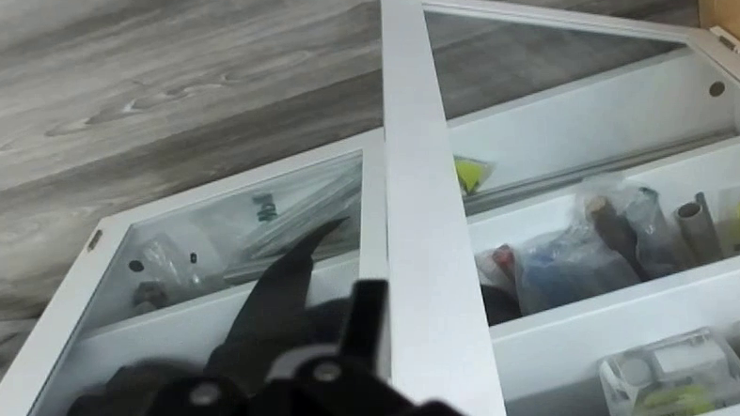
Looking through the camera, point (270, 24) is about 1.33 metres away.
Relative to the camera, point (58, 111) sits at a depth of 1.43 metres.
Point (675, 150) is at a depth of 1.28 metres.
